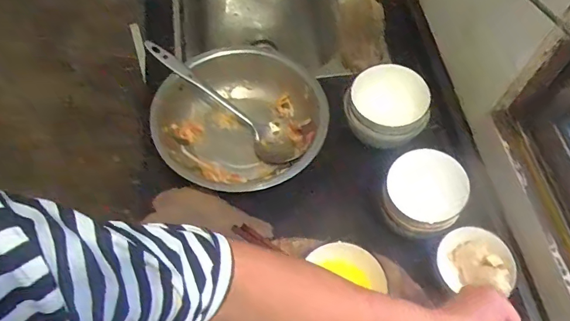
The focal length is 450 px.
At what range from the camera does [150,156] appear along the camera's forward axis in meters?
0.658

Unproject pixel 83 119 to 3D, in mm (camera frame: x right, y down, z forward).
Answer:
(-267, -54, 599)

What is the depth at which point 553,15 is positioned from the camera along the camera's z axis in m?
0.547

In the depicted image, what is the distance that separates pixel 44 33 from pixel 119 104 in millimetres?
123

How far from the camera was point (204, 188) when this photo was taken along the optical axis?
67.8 cm

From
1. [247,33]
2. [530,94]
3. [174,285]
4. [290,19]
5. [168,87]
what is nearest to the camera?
[174,285]

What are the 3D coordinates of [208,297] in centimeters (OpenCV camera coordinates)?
(-6.1, 10.9, 35.9)

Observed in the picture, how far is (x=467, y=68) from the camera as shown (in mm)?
1218

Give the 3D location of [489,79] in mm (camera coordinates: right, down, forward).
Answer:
(555, -219, 1226)

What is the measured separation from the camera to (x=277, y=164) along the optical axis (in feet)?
2.478

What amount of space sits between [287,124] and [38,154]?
1.264 feet

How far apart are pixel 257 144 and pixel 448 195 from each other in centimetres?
32.5

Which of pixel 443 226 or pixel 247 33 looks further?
pixel 247 33

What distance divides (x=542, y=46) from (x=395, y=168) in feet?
0.804

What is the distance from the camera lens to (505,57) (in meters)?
1.190

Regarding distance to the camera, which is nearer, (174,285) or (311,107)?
(174,285)

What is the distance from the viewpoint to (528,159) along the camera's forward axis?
2.170 ft

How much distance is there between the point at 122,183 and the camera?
2.256 feet

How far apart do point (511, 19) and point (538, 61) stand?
0.598 meters

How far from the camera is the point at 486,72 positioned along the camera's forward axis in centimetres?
121.7

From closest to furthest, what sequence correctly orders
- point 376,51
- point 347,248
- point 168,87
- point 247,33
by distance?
point 347,248
point 168,87
point 376,51
point 247,33

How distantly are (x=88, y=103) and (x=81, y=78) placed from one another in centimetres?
4.1

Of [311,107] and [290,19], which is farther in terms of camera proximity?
[290,19]
